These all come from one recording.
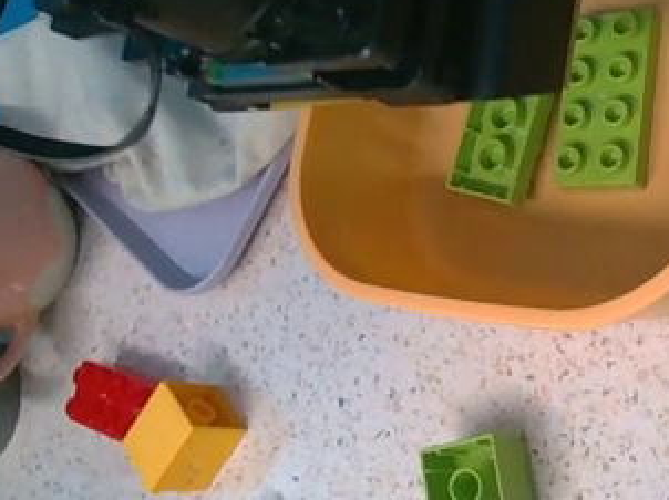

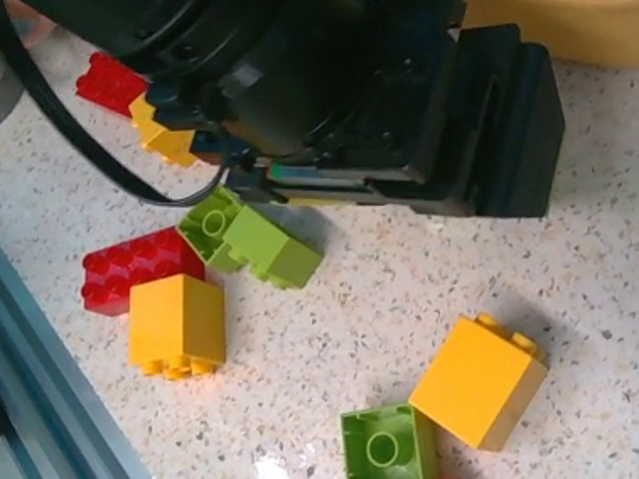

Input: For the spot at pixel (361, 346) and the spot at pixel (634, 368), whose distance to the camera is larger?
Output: spot at pixel (361, 346)
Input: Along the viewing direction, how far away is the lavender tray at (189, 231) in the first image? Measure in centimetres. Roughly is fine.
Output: 45
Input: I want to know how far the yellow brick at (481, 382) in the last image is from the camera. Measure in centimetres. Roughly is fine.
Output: 23
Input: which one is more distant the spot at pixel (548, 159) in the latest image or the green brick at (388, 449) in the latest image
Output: green brick at (388, 449) in the latest image
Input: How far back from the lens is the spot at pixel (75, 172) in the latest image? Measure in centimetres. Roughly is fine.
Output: 42
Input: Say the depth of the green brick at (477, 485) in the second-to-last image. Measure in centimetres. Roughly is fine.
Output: 30
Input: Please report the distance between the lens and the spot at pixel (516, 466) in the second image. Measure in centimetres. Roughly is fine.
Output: 24
